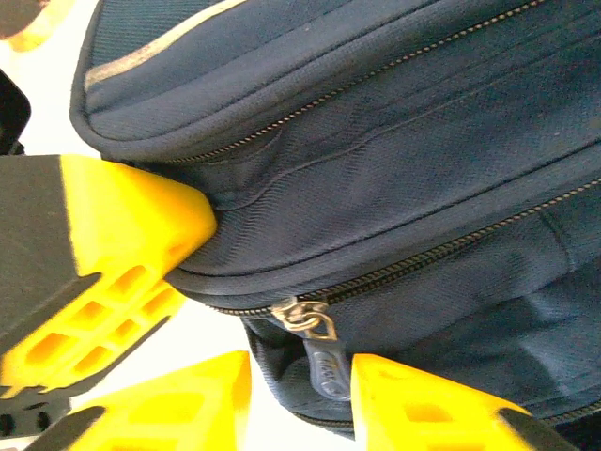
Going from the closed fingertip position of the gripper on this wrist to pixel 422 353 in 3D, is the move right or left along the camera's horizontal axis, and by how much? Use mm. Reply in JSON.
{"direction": "right", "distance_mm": 34}

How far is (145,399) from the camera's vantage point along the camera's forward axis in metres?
0.07

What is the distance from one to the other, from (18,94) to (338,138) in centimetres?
13.9

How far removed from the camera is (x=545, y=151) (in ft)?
0.29

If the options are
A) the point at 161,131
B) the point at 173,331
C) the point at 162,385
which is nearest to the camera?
the point at 162,385

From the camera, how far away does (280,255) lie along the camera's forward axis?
95 mm

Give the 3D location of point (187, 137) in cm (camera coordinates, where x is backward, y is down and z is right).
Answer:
(-9.2, -2.3, -2.8)

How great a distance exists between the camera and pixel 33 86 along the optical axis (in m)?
0.41

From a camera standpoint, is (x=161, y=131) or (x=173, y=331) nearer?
(x=161, y=131)

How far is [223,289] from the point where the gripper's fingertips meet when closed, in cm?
2.9

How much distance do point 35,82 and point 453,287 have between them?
0.50 metres

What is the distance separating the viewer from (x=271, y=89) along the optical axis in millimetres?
88

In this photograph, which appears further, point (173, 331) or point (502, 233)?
point (173, 331)

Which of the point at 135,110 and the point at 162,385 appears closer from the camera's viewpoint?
the point at 162,385

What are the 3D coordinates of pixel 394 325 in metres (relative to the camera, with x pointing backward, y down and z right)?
(-0.103, 0.027, 0.026)

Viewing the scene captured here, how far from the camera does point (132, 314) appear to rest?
4.01 inches

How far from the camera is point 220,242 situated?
0.335 ft

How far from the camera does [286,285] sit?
0.09 m

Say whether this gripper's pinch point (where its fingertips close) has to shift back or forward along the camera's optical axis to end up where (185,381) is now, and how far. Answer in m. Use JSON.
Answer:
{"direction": "back", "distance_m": 0.020}

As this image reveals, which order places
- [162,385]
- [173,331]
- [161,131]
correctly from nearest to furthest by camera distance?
1. [162,385]
2. [161,131]
3. [173,331]

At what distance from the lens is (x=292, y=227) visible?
95 mm

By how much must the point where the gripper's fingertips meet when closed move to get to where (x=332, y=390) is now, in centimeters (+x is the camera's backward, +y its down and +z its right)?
(-0.5, 0.7, 0.8)

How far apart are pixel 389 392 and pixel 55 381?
3.29 inches

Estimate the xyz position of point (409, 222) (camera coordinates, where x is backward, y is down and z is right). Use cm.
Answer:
(-9.0, -0.2, 2.7)

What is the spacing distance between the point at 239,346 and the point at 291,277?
0.17 meters
